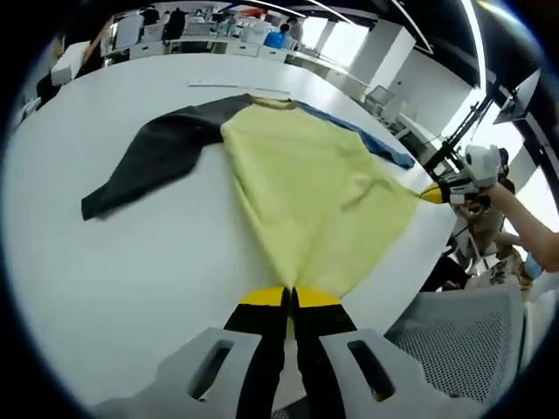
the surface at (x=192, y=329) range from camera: 103 mm
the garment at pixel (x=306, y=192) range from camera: 219 mm
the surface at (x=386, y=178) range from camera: 327 mm
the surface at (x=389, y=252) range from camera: 220 mm
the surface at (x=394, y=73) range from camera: 2985 mm
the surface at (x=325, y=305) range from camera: 85 mm
